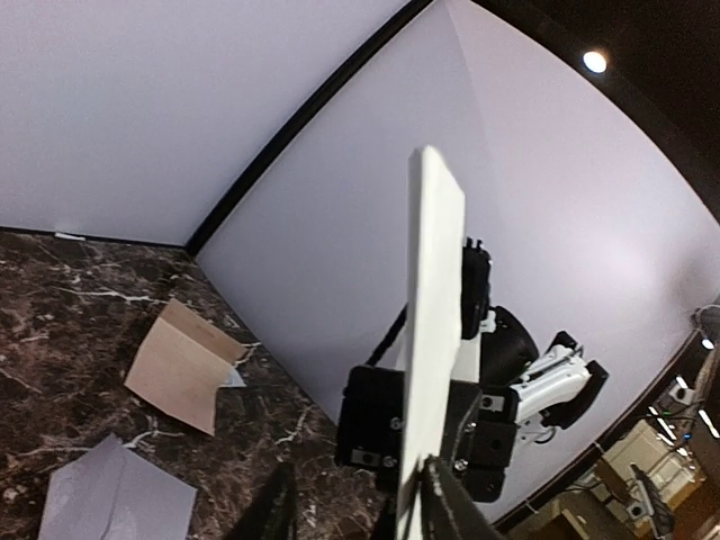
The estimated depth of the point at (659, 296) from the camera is 0.64m.
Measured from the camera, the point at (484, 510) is 0.75m away.
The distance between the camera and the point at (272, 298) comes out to 0.89m.
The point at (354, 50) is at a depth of 0.83m.
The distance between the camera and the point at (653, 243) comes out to 0.65m.
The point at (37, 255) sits 0.45m from the camera.
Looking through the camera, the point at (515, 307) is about 0.74m away.
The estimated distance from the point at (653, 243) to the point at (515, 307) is 0.35m.
